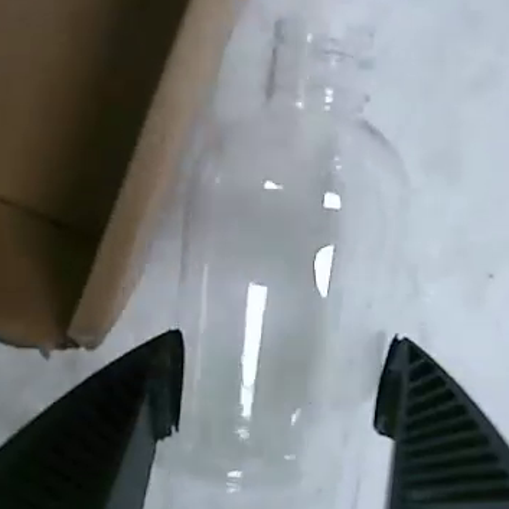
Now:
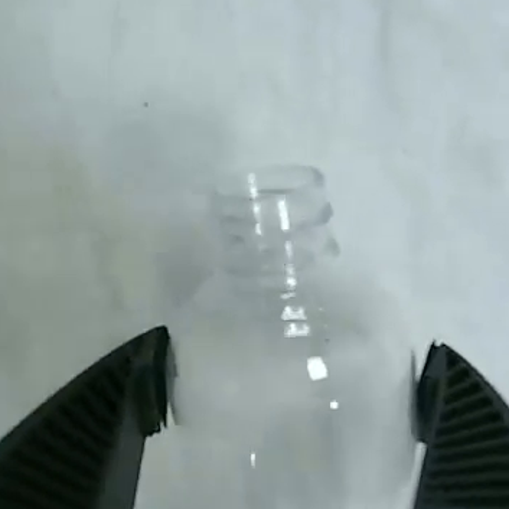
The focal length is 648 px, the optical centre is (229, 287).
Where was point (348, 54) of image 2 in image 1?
out of view
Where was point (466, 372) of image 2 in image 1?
on the gripper
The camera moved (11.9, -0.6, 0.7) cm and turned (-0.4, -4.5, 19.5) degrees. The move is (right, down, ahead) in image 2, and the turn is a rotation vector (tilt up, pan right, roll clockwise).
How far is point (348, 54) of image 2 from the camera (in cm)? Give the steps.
In image 1: out of view, so can't triangulate
Depth by eye ≈ 14.3 cm
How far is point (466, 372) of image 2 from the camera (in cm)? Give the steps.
In image 1: it moves with the camera, so can't triangulate
Depth by eye ≈ 12.2 cm
